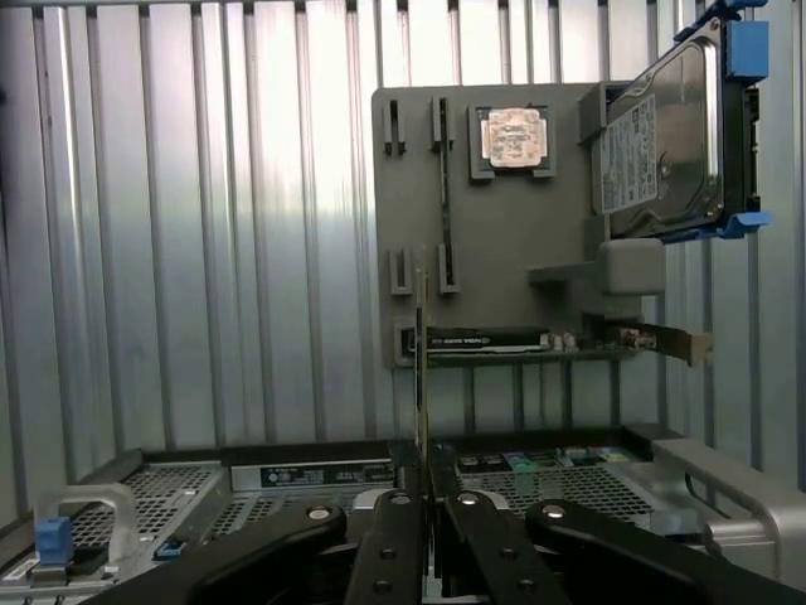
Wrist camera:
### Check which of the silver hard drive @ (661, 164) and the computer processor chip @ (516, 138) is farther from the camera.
the computer processor chip

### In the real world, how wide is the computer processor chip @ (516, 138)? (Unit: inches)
~1.9 in

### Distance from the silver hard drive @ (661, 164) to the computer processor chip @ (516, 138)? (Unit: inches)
~4.5 in

